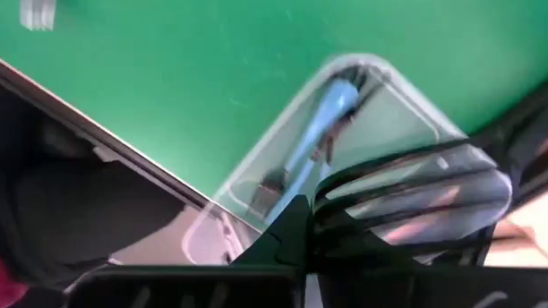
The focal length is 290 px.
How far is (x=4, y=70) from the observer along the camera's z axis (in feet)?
0.868

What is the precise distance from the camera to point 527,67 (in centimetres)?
20.5

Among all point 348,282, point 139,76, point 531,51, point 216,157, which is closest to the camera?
point 348,282

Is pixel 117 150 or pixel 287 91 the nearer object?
pixel 287 91

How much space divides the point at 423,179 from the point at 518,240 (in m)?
0.130

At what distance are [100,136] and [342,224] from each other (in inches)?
11.18

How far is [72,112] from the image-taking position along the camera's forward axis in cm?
27.8

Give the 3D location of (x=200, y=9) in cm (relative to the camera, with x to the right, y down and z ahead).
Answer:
(-5.5, -10.7, 21.8)

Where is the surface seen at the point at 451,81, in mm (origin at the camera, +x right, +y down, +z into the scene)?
(134, -55, 217)

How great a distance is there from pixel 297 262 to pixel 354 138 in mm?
204

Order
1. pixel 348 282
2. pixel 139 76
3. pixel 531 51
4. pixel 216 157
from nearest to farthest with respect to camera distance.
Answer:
pixel 348 282 < pixel 531 51 < pixel 139 76 < pixel 216 157

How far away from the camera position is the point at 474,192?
0.241 m

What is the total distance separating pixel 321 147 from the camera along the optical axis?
0.849ft

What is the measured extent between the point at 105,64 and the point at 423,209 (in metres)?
0.306

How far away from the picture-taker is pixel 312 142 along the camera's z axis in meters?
0.258

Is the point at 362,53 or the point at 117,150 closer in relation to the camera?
the point at 362,53

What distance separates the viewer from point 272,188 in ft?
0.940

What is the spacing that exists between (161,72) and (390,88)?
7.39 inches

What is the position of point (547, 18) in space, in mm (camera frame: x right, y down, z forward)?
(181, -90, 189)

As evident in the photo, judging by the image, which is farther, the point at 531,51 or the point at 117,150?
the point at 117,150

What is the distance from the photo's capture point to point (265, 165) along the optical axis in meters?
0.277

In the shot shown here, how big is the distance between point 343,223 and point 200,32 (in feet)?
0.656

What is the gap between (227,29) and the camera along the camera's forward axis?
0.728 feet
